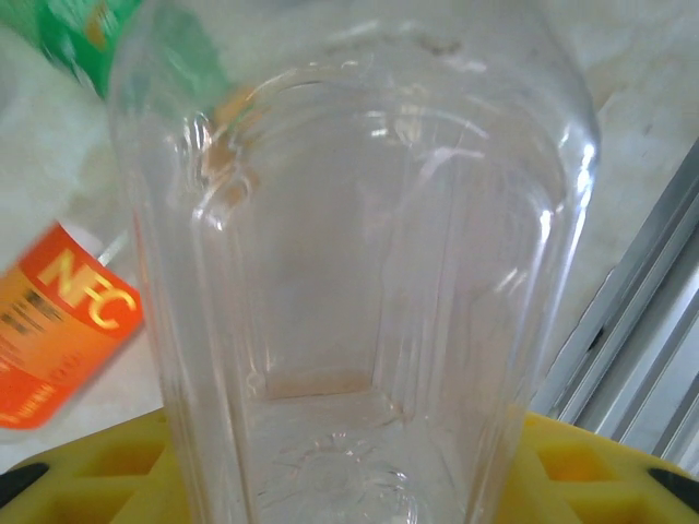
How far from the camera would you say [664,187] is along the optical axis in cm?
27.4

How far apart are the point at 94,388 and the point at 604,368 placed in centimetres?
29.9

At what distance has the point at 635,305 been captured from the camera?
0.27 metres

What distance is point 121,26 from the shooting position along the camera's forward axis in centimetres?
17.9

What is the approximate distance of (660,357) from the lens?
271 mm

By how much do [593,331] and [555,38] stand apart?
0.18 meters

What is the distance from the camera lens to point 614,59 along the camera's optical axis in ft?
0.89

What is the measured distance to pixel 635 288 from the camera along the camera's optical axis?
0.27m

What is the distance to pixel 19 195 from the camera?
22.6 centimetres

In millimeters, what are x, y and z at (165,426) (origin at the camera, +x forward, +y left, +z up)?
(72, 30, -27)

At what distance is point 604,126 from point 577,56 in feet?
0.16

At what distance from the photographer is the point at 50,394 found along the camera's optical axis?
0.17 metres

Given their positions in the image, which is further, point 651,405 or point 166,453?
point 651,405

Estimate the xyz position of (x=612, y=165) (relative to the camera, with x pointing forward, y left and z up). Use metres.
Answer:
(0.270, -0.171, 0.064)

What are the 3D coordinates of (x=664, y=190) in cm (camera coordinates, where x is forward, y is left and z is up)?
(27.4, -20.8, 4.8)

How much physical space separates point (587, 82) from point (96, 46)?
275 mm

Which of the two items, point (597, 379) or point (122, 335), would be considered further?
point (597, 379)

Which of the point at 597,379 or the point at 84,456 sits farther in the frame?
the point at 597,379

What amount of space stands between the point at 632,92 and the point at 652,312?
14.2 centimetres

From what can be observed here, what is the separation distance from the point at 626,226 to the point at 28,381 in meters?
0.33

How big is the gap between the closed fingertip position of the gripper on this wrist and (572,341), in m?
0.22

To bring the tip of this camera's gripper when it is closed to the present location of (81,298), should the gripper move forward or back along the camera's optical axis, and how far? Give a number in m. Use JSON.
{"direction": "forward", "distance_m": 0.080}

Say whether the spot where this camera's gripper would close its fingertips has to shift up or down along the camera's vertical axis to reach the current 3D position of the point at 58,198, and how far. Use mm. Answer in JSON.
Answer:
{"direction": "up", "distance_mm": 71}

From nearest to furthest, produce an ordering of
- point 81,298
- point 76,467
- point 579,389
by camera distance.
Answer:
point 76,467 → point 81,298 → point 579,389

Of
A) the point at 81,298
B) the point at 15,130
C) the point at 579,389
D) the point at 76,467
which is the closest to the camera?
the point at 76,467

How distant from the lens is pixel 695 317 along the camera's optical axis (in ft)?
0.90

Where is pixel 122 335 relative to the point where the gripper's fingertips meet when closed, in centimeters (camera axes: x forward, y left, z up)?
(8.9, 9.5, 0.4)
